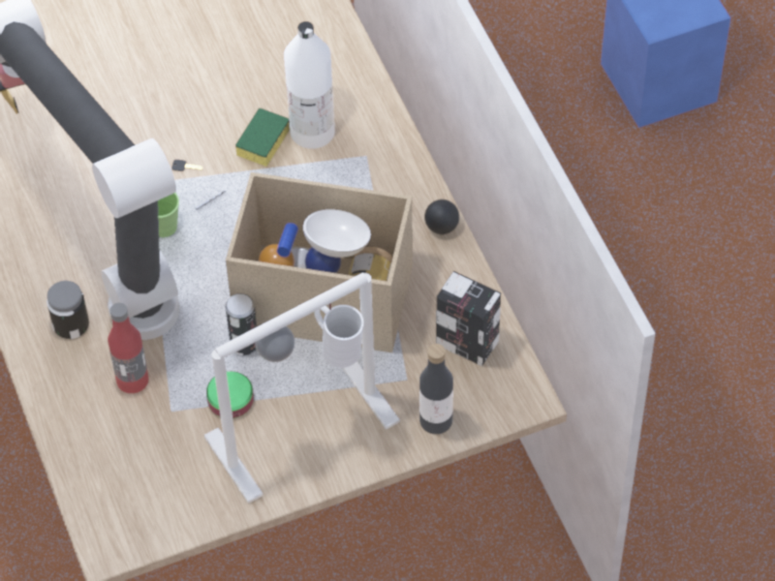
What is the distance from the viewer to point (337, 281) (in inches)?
161.12

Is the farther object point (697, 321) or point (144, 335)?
point (697, 321)

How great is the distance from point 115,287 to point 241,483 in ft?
1.40

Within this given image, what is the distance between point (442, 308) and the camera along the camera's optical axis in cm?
415.1

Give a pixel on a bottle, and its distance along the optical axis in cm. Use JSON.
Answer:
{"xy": [436, 393], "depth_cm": 404.0}

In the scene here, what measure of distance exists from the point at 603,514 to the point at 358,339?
997 mm

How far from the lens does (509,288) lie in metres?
4.82

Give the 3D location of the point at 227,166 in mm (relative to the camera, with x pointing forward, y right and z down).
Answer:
(4503, -312, -243)

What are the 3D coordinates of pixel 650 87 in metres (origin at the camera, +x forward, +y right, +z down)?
(5.525, 0.629, -0.485)

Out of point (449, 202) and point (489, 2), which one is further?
point (489, 2)

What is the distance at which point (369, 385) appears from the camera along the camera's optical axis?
4.16m

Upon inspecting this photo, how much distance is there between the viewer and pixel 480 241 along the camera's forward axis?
492.2 cm

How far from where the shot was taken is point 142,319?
4.26 metres

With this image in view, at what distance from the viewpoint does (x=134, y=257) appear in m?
4.05

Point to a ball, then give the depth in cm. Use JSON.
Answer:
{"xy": [442, 216], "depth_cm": 435.1}

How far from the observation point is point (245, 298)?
416.4 cm

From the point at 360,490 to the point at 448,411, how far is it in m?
0.21

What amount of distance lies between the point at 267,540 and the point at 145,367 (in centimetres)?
94.6
